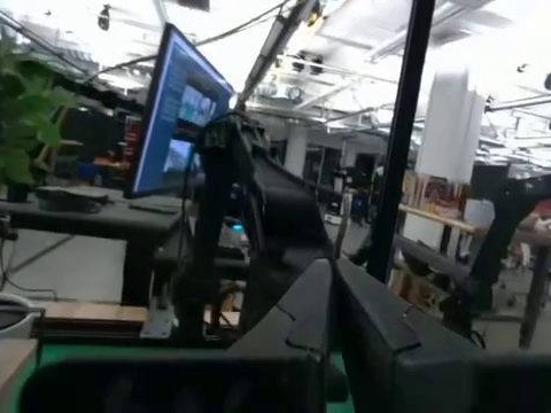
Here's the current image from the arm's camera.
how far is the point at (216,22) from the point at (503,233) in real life ~418.1 centimetres.
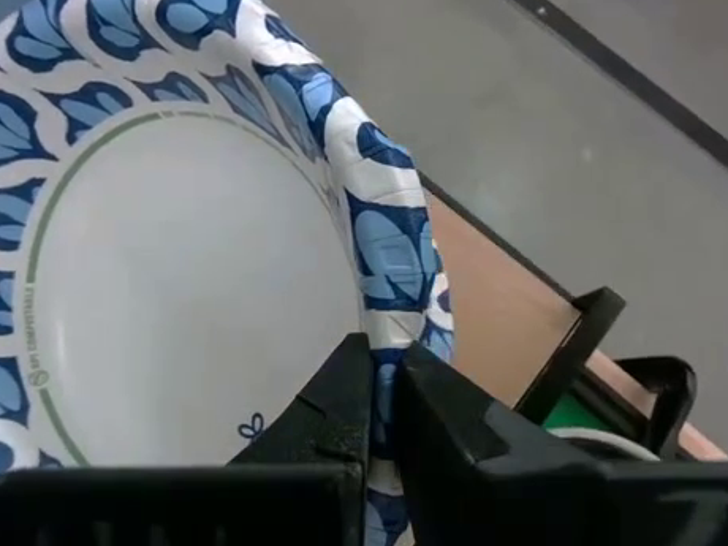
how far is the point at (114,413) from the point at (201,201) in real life ~7.3 centimetres.
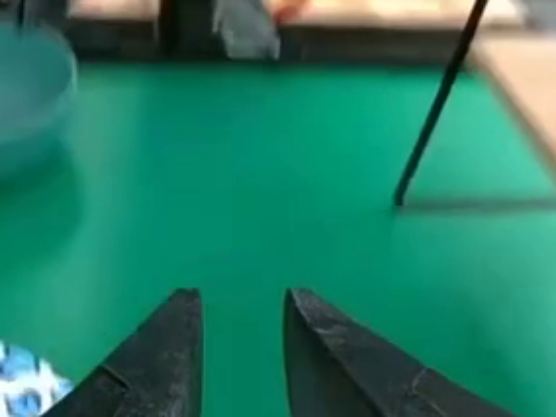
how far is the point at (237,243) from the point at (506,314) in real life ~18.5 centimetres.
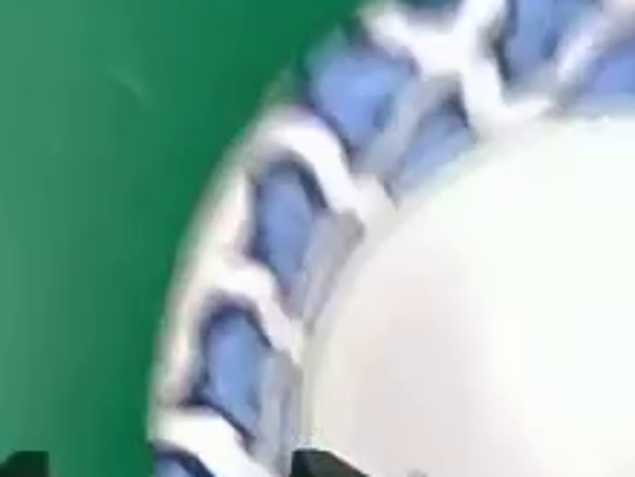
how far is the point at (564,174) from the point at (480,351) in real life ~4.1 centimetres.
